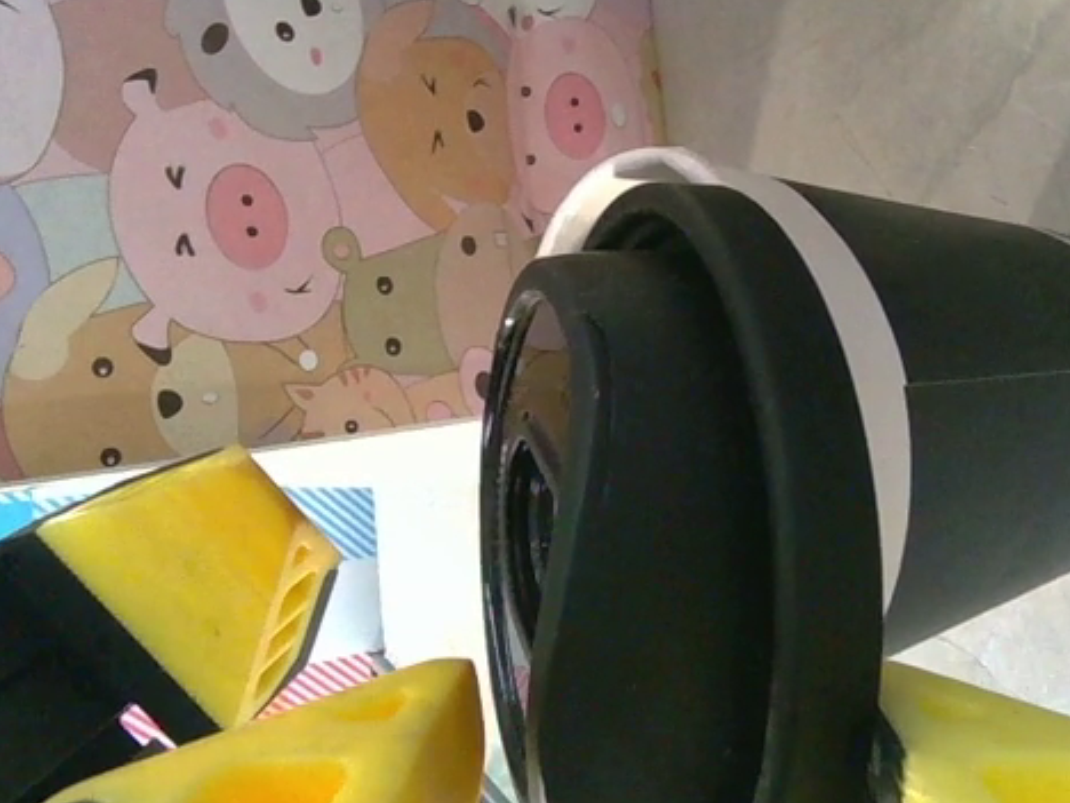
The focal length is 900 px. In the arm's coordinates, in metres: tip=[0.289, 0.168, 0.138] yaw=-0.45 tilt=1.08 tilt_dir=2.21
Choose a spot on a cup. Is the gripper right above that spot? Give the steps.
Cup: pixel (997, 401)
Where the gripper would land: (657, 706)
Offset right in the picture ≈ -0.001 m
Offset up in the picture ≈ 0.029 m
Picture right, in the arm's axes = (cos(yaw), sin(yaw)) = (cos(-0.45), sin(-0.45)) = (0.900, -0.435)
Picture up, in the arm's axes = (-sin(yaw), cos(yaw)) = (0.435, 0.900)
Move = offset right · picture right + offset up · picture up = -0.001 · (0.900, -0.435) + 0.029 · (0.435, 0.900) = (0.012, 0.027) m
Goal = tip + move = (0.289, 0.168) + (0.012, 0.027) = (0.301, 0.195) m
Length of the move = √(0.012² + 0.027²) = 0.030 m
Lined up (within 0.02 m)? 0.030 ≥ 0.02, so no
